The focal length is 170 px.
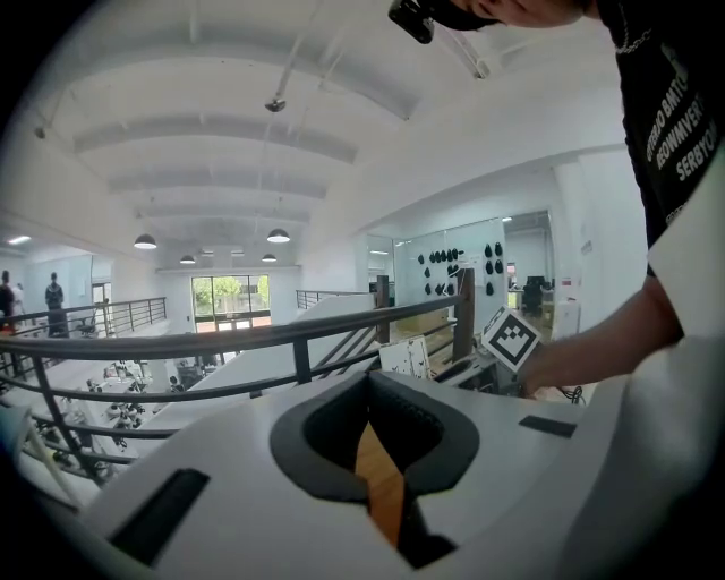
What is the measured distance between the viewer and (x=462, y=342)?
160.7cm

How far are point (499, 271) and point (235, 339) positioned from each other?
3937mm

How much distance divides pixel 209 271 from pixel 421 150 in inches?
267.25

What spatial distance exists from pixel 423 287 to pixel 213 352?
14.584 ft

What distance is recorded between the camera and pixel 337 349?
2296 mm

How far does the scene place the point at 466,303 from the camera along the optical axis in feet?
5.332

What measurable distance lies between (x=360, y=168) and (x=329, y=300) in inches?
105.36

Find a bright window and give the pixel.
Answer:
(232, 298)

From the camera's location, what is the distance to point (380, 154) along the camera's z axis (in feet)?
8.288

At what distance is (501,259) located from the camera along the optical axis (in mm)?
2808

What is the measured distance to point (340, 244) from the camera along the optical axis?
4.112 meters

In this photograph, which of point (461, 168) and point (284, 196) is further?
point (284, 196)

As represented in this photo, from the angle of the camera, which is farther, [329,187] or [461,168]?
[329,187]

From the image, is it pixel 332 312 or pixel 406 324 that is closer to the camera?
pixel 332 312

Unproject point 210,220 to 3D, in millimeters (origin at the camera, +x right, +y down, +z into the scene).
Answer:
(-5092, -2257, 4287)

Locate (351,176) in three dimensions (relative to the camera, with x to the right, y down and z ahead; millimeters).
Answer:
(-275, -2397, 3257)

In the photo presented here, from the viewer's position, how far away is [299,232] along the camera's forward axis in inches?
244.24

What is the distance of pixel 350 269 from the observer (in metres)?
3.819
